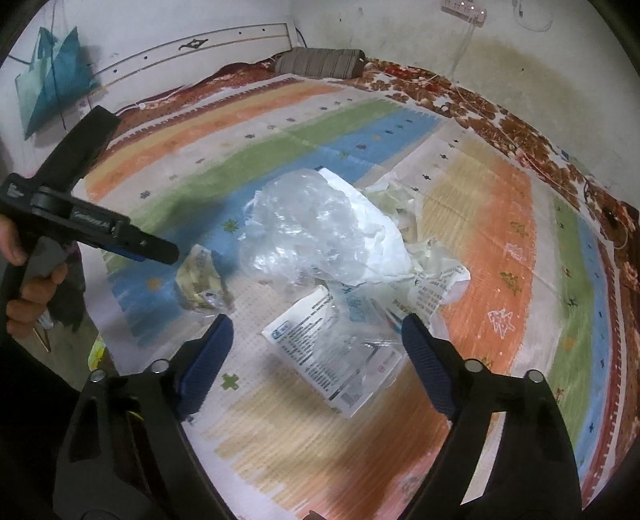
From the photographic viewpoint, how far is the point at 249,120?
20.12 inches

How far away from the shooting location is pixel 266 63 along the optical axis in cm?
91.0

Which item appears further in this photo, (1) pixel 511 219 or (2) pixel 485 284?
(1) pixel 511 219

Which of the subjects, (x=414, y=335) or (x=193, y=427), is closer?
(x=414, y=335)

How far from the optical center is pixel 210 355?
8.5 centimetres

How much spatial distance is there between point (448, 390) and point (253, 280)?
21.2 cm

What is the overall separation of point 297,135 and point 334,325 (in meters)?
0.399

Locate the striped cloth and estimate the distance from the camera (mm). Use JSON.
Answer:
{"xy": [480, 224], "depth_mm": 318}

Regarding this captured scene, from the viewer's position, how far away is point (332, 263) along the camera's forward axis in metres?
0.190

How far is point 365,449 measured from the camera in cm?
15.0

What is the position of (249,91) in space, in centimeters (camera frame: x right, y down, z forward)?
(-23.4, -55.5, 68.9)

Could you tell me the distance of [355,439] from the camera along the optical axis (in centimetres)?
15.6

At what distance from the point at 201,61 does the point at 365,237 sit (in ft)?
3.960

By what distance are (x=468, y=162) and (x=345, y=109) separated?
0.342 metres

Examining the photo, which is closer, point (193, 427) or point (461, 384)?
point (461, 384)

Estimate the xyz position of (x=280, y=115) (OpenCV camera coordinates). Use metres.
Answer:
(-0.089, -0.336, 0.529)

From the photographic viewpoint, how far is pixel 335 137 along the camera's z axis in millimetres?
458

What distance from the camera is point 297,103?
590 millimetres
